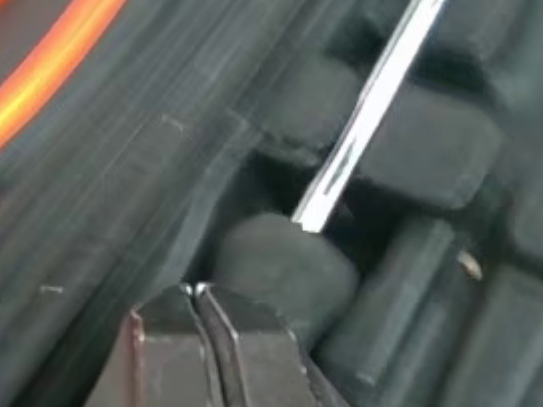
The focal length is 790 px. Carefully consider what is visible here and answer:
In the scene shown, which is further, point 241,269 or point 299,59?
point 299,59

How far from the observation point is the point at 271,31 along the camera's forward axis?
0.410ft

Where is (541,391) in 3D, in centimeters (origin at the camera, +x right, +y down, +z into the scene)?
(3.3, 2.3, 10.2)

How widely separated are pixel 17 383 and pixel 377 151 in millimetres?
61

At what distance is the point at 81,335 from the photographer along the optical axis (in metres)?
0.096

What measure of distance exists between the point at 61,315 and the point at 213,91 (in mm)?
41

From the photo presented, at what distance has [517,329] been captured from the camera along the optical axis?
10.6 centimetres

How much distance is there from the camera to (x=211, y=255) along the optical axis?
0.111m

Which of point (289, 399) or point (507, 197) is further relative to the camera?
point (507, 197)

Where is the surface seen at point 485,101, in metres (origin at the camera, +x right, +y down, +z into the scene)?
(0.033, -0.016, 0.135)

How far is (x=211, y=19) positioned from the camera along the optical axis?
0.410ft

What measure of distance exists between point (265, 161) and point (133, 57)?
0.025 meters

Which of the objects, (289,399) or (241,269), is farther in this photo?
(241,269)

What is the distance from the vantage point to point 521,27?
5.56 inches

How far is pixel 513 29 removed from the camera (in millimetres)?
141

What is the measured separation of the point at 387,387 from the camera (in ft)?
0.334

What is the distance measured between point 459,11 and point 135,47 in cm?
5.6
